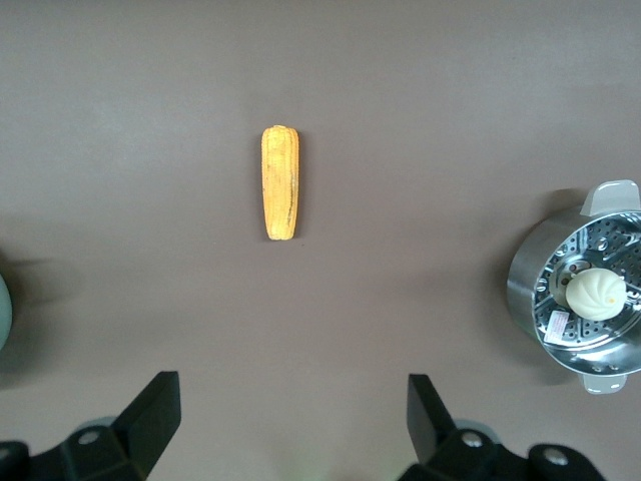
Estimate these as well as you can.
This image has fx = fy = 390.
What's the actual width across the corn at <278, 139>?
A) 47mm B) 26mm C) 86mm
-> A) 47mm
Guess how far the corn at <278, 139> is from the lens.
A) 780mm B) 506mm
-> B) 506mm
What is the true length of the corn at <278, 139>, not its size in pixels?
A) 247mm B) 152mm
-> B) 152mm
